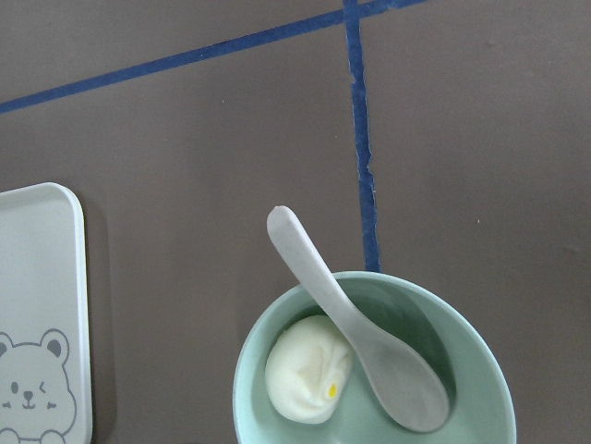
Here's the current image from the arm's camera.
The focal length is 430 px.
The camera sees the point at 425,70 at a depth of twenty-six centimetres.
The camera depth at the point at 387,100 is twenty-seven centimetres.
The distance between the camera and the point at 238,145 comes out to thirty centimetres.
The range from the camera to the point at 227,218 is thirty centimetres.
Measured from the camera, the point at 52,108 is thirty-seven centimetres away.
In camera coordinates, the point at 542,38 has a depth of twenty-four centimetres.
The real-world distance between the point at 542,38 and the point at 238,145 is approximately twenty centimetres.
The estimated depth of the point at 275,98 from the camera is thirty centimetres.
